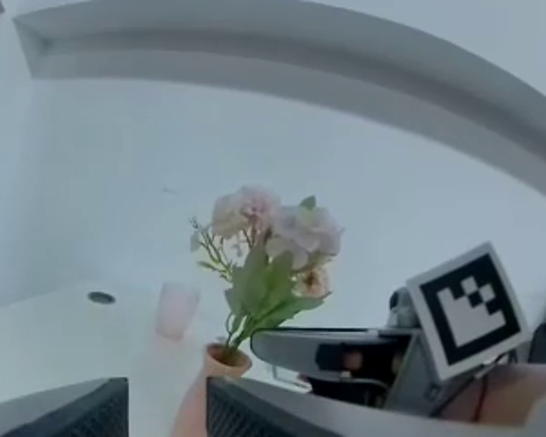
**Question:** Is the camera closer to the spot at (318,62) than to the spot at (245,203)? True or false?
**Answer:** false

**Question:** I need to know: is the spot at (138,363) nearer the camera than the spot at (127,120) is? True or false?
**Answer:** true

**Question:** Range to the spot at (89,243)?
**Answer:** Maybe 61.8 centimeters.

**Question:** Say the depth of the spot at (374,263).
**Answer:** Close to 67.0 centimeters.

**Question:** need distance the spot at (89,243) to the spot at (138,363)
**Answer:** Roughly 42.6 centimeters in a straight line.

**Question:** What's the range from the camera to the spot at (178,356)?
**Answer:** 42.4 centimeters.

